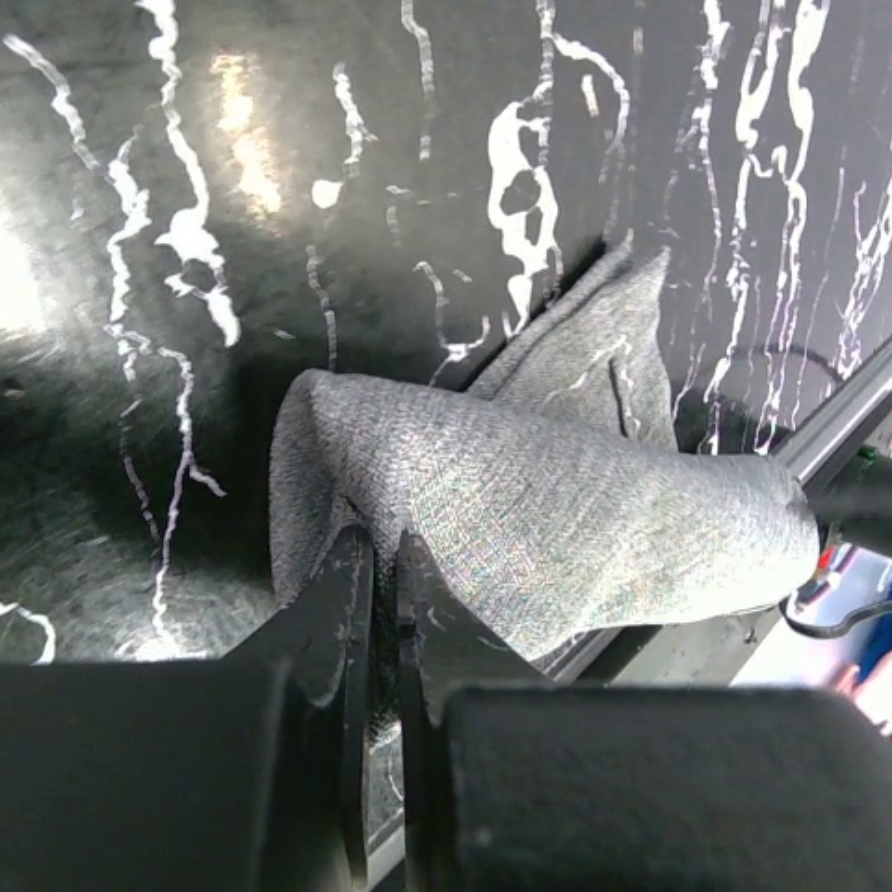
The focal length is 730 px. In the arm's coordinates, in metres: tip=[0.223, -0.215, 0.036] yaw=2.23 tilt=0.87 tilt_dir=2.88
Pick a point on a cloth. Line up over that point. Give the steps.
Cloth: at (556, 502)
Where the gripper would land: (309, 502)
Gap right in the image ≈ 0.046 m
Gap up in the image ≈ -0.001 m
Image right, in the arm's axes = (cos(yaw), sin(yaw)) = (cos(2.23), sin(2.23)) = (-0.612, 0.790)
Image up, in the arm's axes = (-sin(yaw), cos(yaw)) = (-0.790, -0.612)
Move = gap right × image right + gap up × image up = 0.046 × (-0.612, 0.790) + (-0.001) × (-0.790, -0.612) = (-0.027, 0.037) m
New position = tip + move = (0.223, -0.215) + (-0.027, 0.037) = (0.196, -0.178) m
Length of the move = √((-0.027)² + 0.037²) = 0.046 m
Already lined up (within 0.02 m)? 0.046 ≥ 0.02, so no
